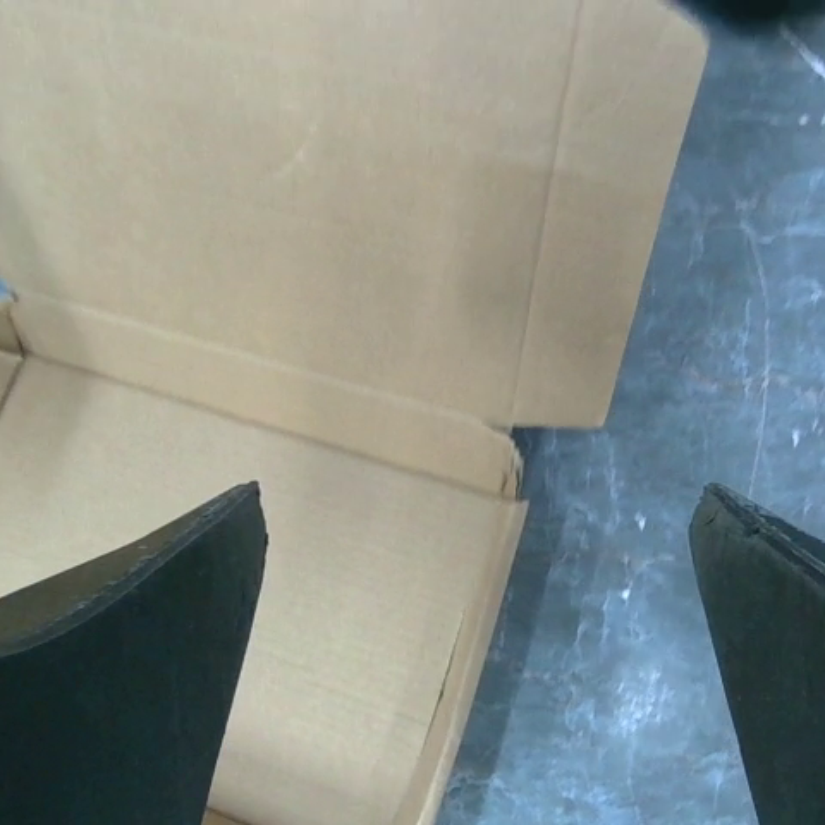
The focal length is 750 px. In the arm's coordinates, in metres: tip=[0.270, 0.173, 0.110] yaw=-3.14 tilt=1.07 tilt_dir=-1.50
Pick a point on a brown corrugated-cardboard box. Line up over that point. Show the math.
Brown corrugated-cardboard box: at (303, 201)
Spot straight below the gripper: (516, 517)
Gap right in the picture ≈ -0.053 m
Gap up in the picture ≈ 0.083 m
Picture right, in the arm's axes = (cos(yaw), sin(yaw)) = (cos(-3.14), sin(-3.14)) = (-1.000, -0.002)
Picture up, in the arm's axes = (-sin(yaw), cos(yaw)) = (0.002, -1.000)
Move = gap right × picture right + gap up × picture up = -0.053 × (-1.000, -0.002) + 0.083 × (0.002, -1.000) = (0.053, -0.083) m
Target = tip + move = (0.270, 0.173) + (0.053, -0.083) = (0.323, 0.090) m
Distance to move = √(0.053² + (-0.083)²) = 0.098 m
Lined up already (within 0.02 m)? 0.098 ≥ 0.02, so no
